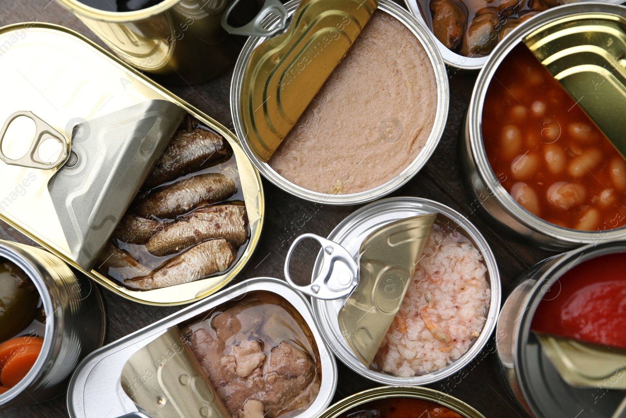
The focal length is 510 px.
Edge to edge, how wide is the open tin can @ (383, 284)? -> 8.4 cm.
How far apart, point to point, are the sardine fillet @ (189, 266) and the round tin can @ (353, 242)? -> 7.7 cm.
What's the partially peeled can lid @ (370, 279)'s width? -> 6.0 cm.
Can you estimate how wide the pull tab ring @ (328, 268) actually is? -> 2.4 cm.
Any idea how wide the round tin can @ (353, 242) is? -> 8.5 cm.
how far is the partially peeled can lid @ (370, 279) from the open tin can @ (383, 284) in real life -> 0.6 cm.
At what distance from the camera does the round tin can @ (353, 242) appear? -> 23.5 cm.
